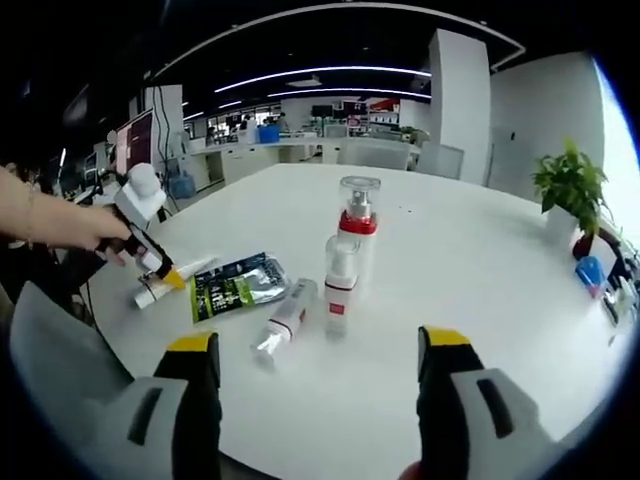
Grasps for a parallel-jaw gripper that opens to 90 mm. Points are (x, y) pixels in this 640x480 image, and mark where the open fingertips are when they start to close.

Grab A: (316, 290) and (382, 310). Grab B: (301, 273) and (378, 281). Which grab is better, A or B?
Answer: B

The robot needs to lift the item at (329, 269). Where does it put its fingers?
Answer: [[314, 272], [368, 274]]

